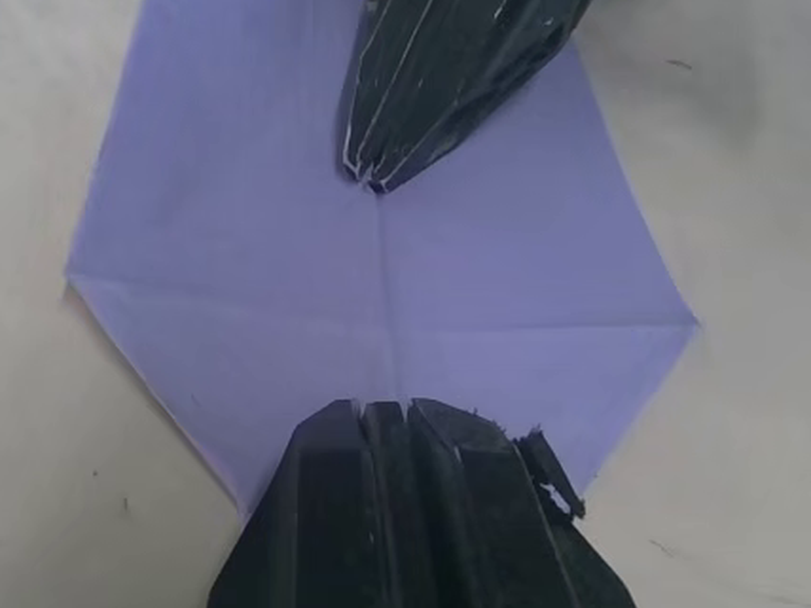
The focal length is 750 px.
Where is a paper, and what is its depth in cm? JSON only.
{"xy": [266, 290], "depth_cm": 10.6}
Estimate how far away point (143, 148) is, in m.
0.116
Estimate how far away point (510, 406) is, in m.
0.102
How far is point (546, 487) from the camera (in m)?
0.071
